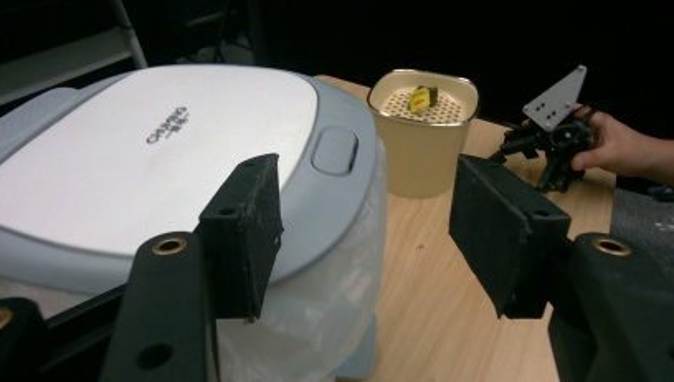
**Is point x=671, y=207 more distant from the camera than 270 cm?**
no

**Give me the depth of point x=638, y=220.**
137.9 cm

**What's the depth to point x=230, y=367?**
15.1 cm

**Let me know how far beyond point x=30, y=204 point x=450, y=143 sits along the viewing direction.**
29.3 cm

